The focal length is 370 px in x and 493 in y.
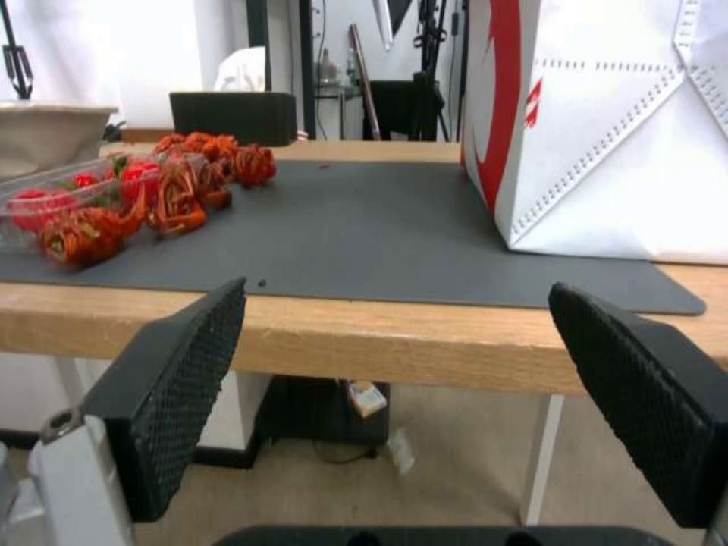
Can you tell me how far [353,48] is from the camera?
248.6 cm

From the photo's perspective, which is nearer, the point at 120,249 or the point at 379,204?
the point at 120,249

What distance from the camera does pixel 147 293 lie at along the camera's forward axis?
0.734 feet

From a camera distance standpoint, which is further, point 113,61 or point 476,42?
point 113,61

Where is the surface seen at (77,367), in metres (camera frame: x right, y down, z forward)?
(-0.772, 0.193, 0.973)

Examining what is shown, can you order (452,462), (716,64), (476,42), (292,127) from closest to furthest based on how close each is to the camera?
1. (716,64)
2. (476,42)
3. (292,127)
4. (452,462)

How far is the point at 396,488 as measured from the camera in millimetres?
1045

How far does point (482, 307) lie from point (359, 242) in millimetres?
114

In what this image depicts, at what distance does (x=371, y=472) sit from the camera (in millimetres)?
1092

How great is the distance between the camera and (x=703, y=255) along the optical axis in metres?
0.24

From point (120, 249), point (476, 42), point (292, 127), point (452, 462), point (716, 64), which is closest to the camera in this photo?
point (716, 64)

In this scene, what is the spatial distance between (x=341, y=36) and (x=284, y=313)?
2.64m

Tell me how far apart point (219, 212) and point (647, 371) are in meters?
0.35

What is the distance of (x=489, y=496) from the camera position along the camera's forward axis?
1026 mm

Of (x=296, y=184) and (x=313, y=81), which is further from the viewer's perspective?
(x=313, y=81)

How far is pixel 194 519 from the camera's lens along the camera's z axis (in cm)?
97.4

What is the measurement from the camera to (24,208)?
246mm

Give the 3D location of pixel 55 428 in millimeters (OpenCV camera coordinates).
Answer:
(-57, 22, 67)

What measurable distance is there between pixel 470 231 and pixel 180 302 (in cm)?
22.1

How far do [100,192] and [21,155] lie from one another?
0.874 feet

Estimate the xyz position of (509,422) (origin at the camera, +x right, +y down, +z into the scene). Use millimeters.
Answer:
(497, 386, 1240)

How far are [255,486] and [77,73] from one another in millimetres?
895

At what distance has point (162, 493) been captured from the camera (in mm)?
75
